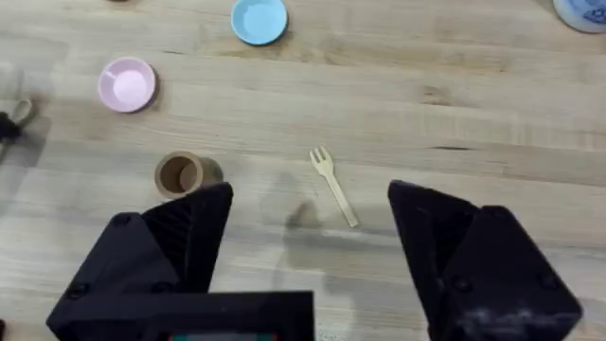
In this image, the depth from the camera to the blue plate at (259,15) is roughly 0.489 meters.
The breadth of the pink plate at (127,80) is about 0.081 meters.
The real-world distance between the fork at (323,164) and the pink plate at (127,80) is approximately 0.297 meters.
